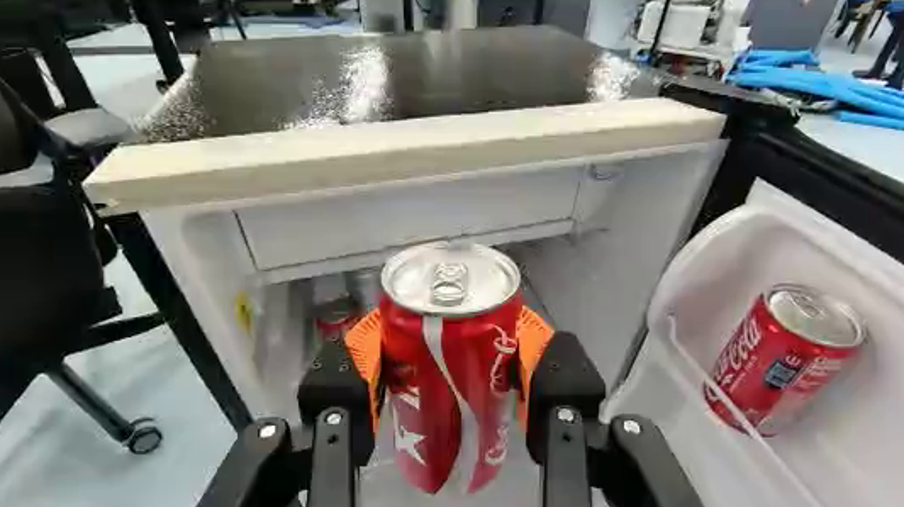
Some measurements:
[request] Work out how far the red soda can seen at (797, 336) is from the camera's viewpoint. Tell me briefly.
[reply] It's roughly 0.225m from the lens.
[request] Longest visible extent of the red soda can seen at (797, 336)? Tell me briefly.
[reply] Looks like 0.088m.
